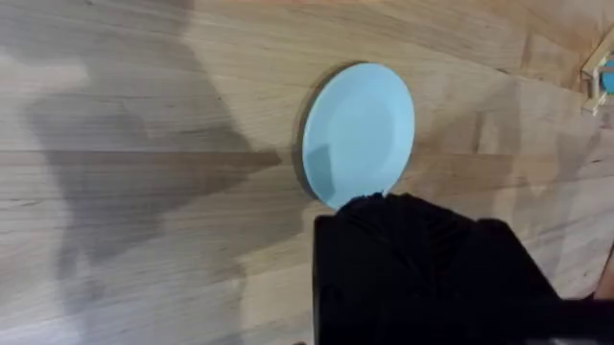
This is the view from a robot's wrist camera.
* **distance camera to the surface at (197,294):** 0.231 meters
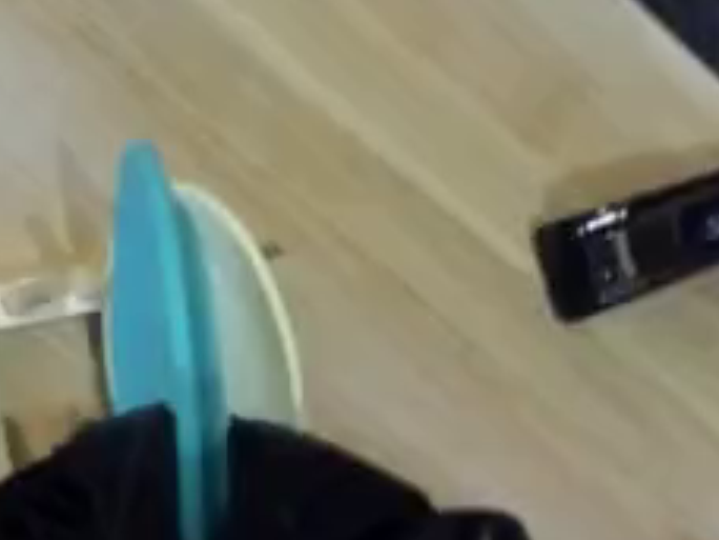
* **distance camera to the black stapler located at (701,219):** 0.453 meters
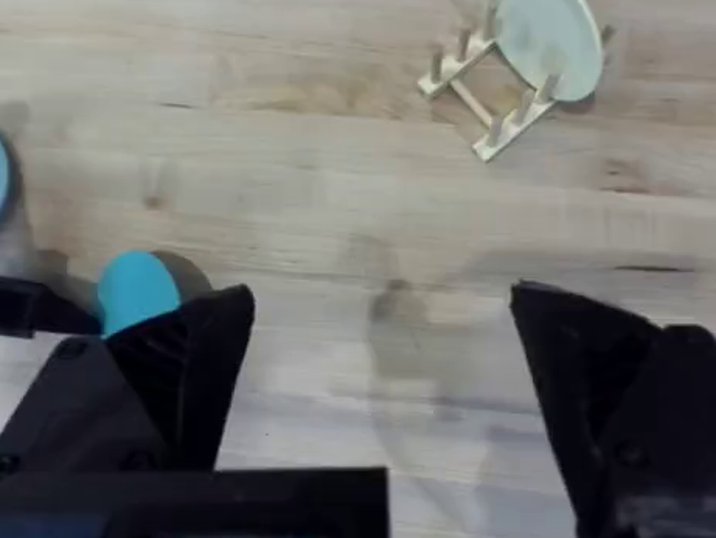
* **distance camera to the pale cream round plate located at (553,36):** 0.377 meters
